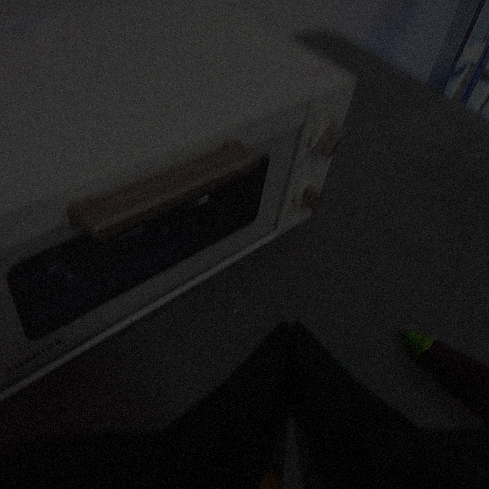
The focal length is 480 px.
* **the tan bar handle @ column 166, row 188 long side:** 13.5cm.
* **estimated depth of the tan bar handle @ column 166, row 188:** 30.9cm.
